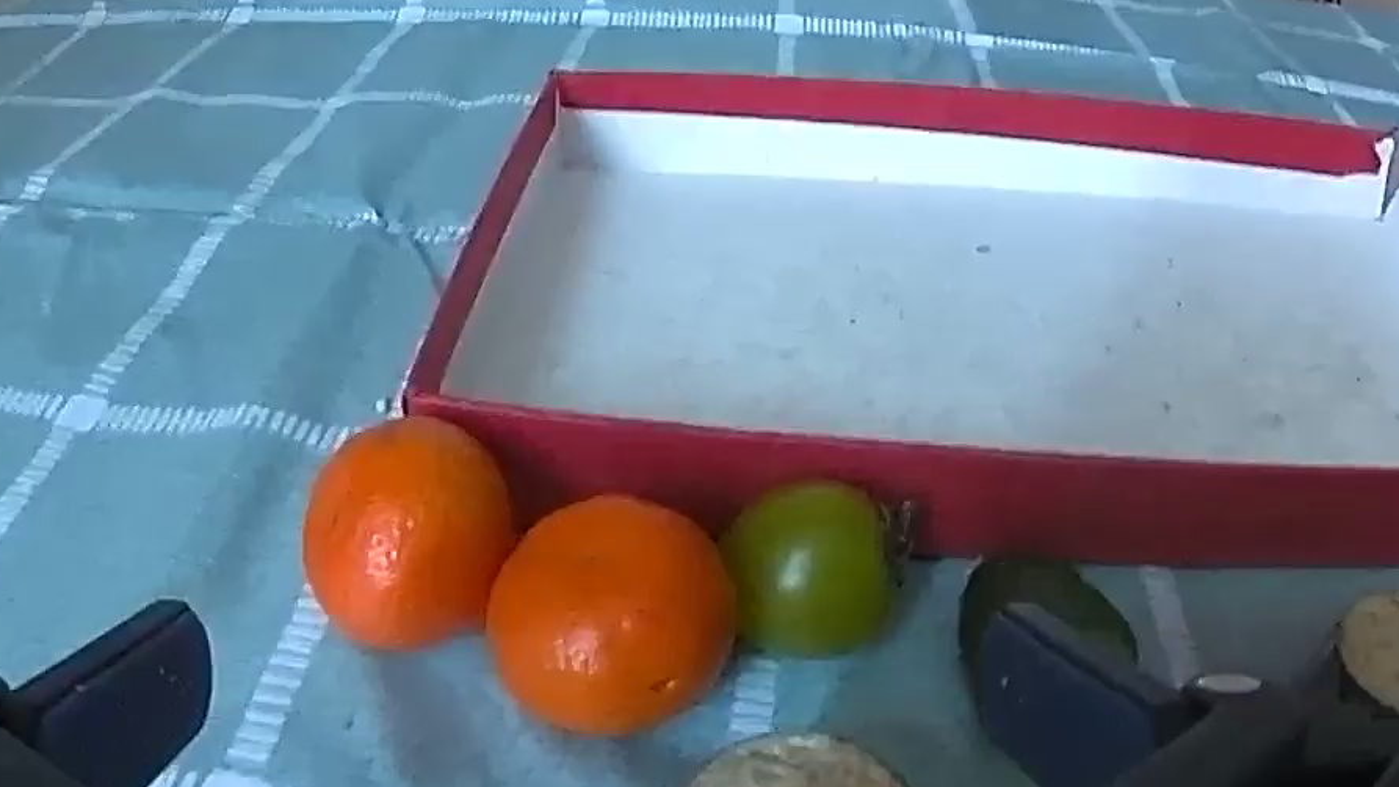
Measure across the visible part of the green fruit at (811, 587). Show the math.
True size ~ 3.2 cm
Edges: (799, 483), (819, 654)
Apparent size = sqrt((819 - 799)**2 + (654 - 483)**2) = 172 px
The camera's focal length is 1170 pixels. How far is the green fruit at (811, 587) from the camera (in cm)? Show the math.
Depth = focal length * true size / apparent size = 1170 * 3.2 / 172 = 21.8 cm
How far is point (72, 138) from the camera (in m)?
0.433
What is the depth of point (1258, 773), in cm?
7.7
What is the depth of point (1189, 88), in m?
0.474
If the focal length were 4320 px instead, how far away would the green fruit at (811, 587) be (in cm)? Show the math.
Depth = focal length * true size / apparent size = 4320 * 3.2 / 172 = 80.4 cm
